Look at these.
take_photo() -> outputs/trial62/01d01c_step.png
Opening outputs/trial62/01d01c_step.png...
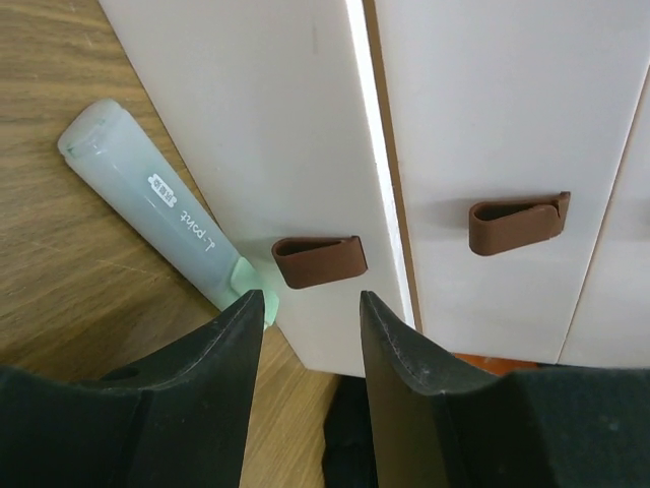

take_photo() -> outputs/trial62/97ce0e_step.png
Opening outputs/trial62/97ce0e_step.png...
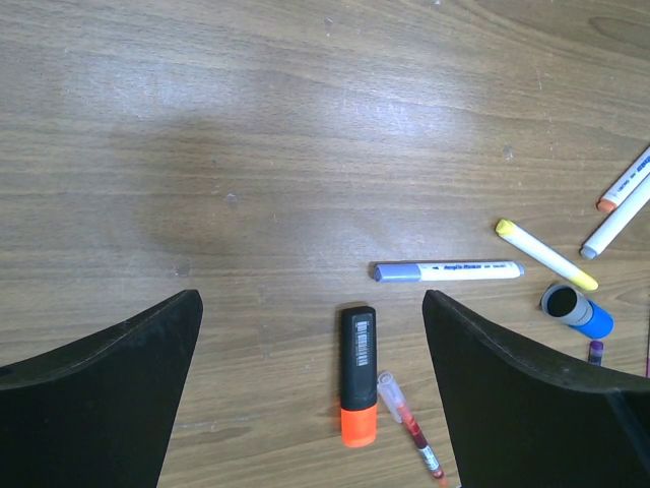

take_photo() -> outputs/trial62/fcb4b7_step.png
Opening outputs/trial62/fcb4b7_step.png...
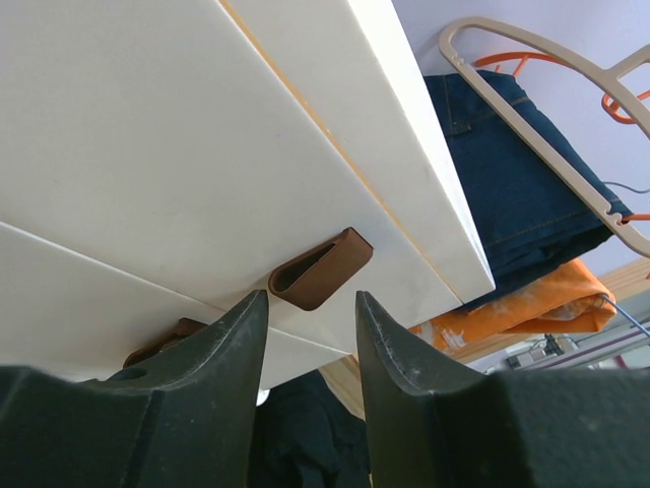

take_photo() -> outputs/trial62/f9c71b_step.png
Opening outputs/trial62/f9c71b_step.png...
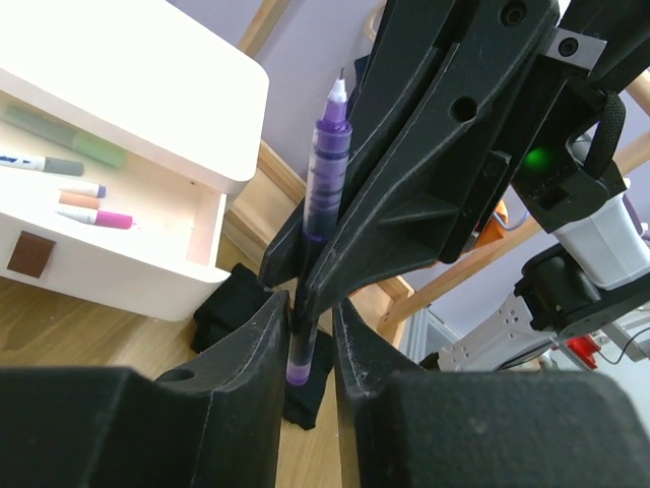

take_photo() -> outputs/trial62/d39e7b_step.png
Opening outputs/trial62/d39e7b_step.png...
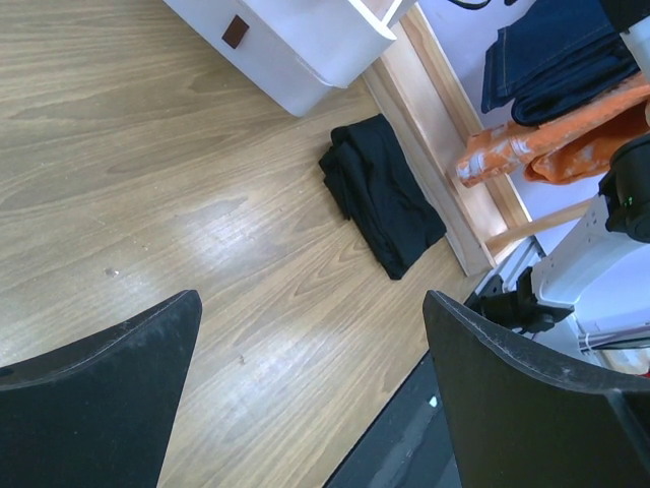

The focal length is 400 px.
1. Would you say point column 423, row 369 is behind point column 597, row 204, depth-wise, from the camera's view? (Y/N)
Y
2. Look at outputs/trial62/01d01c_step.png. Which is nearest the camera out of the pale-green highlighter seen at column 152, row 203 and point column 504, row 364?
Looks like the pale-green highlighter seen at column 152, row 203.
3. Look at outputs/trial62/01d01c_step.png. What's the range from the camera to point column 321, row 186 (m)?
I'd estimate 0.144m.
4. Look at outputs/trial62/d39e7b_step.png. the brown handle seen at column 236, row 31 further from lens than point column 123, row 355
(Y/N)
Y
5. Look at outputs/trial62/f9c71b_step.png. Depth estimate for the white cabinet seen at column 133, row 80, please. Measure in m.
Approximately 0.376m.
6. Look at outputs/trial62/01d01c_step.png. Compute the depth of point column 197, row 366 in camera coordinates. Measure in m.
The camera is 0.079m from point column 197, row 366.
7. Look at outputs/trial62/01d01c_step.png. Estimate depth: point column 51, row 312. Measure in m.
Looks like 0.107m.
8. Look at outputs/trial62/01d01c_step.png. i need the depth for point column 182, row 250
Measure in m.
It's about 0.138m away.
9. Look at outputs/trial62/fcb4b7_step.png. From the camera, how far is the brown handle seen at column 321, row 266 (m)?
About 0.137m from the camera.
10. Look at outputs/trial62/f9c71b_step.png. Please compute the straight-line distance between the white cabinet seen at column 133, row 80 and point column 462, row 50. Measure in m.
Best guess: 0.354m.
